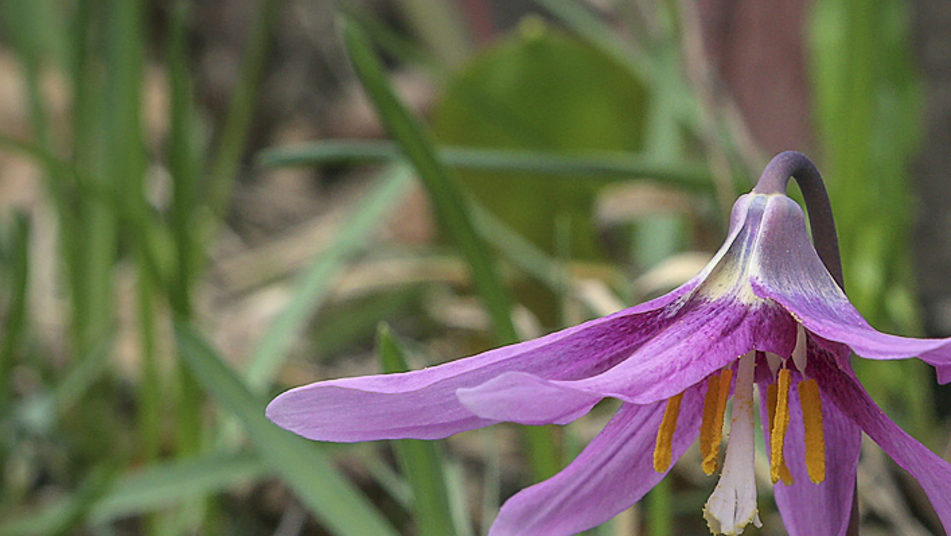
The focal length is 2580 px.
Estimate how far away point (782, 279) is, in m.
0.273
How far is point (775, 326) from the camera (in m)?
0.274
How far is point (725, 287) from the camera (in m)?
0.276
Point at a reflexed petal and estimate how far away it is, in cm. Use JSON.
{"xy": [471, 373], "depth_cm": 27.3}
